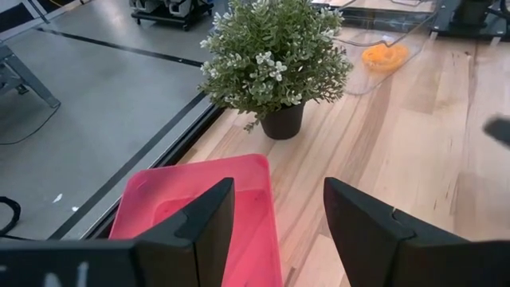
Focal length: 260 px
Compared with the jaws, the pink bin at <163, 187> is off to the left.
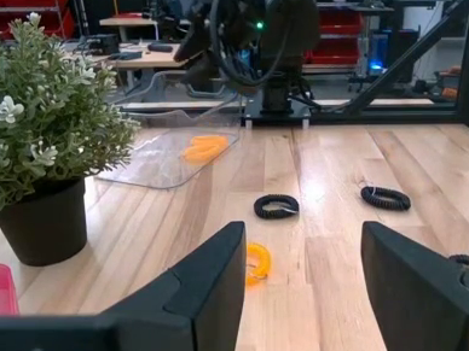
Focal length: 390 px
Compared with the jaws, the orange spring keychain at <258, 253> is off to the left.
